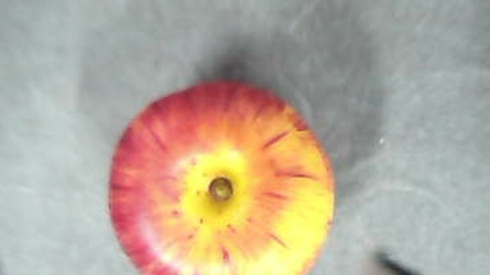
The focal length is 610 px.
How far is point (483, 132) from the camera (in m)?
0.22
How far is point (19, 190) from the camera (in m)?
0.27
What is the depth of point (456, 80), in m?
0.22
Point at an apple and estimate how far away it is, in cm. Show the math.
Location: (222, 178)
Opposite edges: (110, 193), (332, 193)
Apparent size = 332 - 110 = 222 px
Physical size ≈ 6.8 cm
Distance = focal length * physical size / apparent size = 610 * 6.8 / 222 = 18.7 cm
